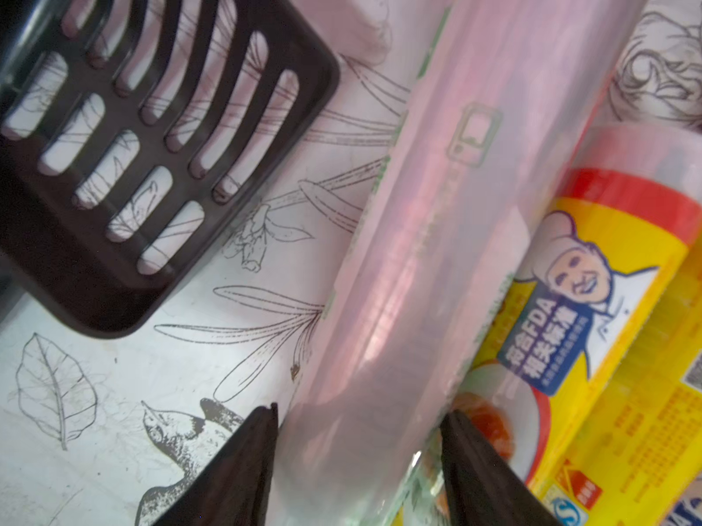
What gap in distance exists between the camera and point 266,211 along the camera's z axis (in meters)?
0.113

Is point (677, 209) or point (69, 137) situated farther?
point (69, 137)

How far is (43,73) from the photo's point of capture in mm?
102

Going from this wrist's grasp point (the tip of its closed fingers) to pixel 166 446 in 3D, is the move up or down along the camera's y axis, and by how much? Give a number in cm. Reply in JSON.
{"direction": "down", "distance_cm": 2.6}

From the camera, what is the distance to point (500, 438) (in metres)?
0.087

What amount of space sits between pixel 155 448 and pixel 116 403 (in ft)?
0.081

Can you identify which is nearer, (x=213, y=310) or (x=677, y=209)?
(x=677, y=209)

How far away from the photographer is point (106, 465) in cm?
13.4

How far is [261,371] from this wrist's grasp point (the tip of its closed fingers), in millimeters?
50

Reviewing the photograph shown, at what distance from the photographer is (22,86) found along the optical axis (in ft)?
0.335

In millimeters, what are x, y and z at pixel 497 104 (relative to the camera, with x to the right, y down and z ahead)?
(33, -34, 66)

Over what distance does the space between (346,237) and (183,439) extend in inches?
4.29

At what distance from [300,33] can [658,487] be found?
174 mm

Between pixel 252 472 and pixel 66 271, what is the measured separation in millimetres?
90

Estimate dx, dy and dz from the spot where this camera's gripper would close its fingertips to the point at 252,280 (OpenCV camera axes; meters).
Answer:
(-0.042, -0.043, 0.022)

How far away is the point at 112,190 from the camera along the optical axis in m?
0.109

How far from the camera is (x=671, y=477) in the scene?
87mm

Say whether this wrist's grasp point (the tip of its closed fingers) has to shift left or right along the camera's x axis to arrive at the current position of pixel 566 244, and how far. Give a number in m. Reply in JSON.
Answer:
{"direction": "right", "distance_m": 0.059}

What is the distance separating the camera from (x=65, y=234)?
0.349 feet

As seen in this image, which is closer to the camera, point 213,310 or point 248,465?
point 248,465

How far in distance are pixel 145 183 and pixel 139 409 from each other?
0.089 metres

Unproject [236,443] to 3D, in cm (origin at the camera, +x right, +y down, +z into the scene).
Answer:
(-2.6, 3.9, 6.9)

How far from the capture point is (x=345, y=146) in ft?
0.355

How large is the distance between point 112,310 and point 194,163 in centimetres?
5.5

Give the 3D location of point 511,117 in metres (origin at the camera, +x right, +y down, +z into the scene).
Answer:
(0.037, -0.031, 0.065)
